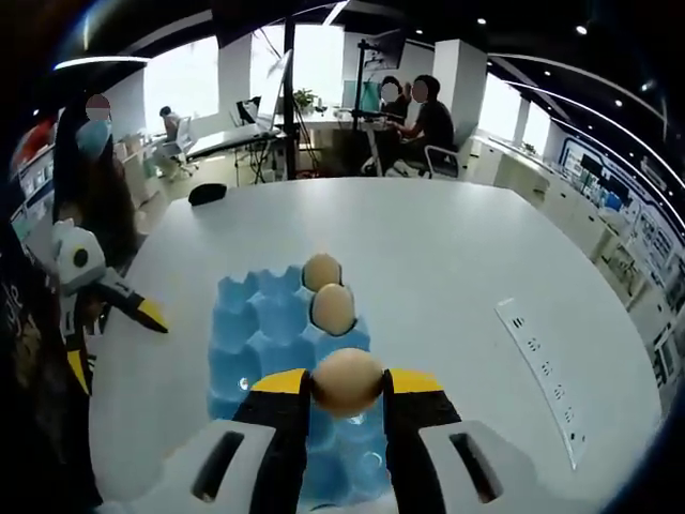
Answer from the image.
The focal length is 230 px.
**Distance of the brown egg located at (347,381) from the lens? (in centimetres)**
9.9 cm

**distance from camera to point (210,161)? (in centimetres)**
332.1 cm

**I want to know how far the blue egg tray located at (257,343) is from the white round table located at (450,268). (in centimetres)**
28.3 cm

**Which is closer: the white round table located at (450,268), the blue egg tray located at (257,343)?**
the blue egg tray

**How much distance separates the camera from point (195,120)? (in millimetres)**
2916 mm

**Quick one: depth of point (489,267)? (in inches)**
13.0 in

